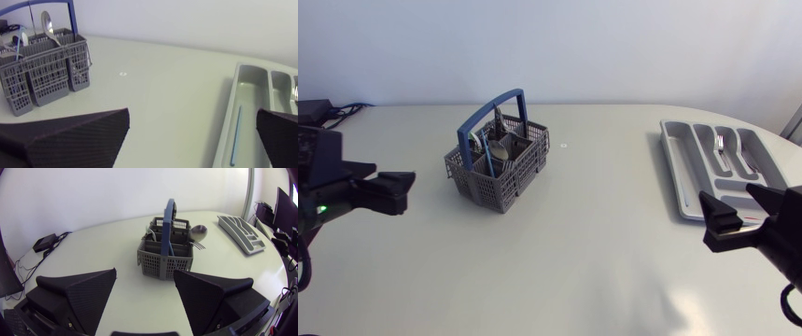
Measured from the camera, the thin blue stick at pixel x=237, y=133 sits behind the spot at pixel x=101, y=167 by 279mm.
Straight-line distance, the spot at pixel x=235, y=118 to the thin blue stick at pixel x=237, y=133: 52mm.
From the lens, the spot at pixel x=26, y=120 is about 389mm away.
